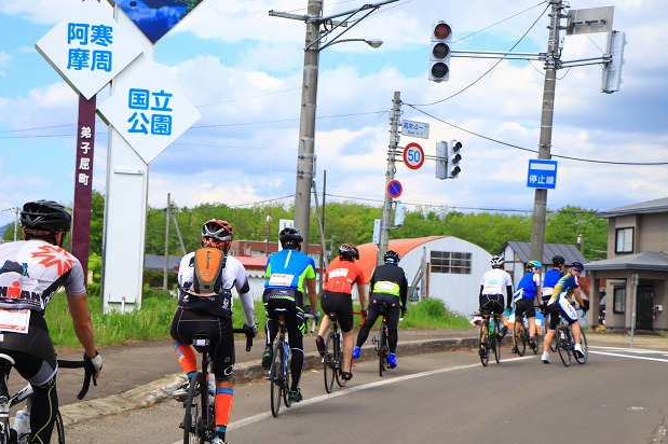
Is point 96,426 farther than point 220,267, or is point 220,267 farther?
point 96,426

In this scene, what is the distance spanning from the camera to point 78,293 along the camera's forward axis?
4728 millimetres

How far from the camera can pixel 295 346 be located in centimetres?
944

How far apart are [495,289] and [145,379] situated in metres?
7.55

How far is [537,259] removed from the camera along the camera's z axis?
74.7 feet

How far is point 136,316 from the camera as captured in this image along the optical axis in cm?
1617

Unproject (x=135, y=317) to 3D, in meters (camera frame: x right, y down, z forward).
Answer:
(-3.66, 1.76, 16.08)

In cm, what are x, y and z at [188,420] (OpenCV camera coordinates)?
(-104, 142, 623)

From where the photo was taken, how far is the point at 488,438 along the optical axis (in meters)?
8.61

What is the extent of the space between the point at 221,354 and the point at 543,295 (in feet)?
37.4

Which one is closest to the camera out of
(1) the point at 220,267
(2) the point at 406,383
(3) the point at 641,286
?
(1) the point at 220,267

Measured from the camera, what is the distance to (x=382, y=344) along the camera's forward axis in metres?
13.5

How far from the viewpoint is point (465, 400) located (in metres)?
11.2

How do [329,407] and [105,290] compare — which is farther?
[105,290]

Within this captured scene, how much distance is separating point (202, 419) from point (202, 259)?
1.23 metres

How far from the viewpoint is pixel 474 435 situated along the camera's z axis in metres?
8.70

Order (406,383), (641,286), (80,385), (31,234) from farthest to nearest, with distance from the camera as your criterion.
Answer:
(641,286) → (406,383) → (80,385) → (31,234)

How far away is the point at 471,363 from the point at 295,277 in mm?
7987

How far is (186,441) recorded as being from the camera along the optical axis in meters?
6.17

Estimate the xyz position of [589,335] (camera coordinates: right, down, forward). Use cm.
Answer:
(1172, 522, 4043)

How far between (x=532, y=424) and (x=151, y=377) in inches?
181

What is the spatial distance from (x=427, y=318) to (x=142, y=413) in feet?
62.1

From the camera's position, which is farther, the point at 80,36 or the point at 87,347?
the point at 80,36
